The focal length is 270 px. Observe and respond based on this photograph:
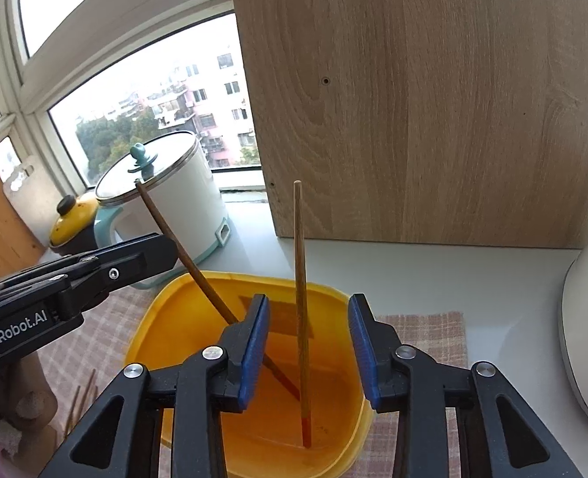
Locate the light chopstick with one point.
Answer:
(300,273)

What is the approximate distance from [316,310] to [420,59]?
246 mm

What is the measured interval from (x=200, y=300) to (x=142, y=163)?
0.781ft

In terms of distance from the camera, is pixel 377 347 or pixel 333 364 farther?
pixel 333 364

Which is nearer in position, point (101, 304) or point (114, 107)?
point (101, 304)

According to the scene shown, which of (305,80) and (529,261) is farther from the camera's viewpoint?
(529,261)

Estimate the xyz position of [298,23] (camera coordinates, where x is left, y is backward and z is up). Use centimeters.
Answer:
(-0.1, -20.9, 21.4)

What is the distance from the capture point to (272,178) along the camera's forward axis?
334mm

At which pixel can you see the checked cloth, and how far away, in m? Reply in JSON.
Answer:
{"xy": [421, 335], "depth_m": 0.248}

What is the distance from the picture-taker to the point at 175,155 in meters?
0.311

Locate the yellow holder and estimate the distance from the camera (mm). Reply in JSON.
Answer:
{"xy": [182, 313], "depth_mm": 179}

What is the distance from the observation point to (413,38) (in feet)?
0.621

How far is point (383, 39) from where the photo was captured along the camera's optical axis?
0.653 feet

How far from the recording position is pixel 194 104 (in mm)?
419

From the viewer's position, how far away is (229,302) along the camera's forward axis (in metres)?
0.192

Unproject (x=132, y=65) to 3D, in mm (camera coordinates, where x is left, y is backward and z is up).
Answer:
(312, -367, 320)

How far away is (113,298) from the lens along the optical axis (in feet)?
1.185

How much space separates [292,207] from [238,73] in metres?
0.236

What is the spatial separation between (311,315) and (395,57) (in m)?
0.245

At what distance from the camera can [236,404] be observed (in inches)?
2.62
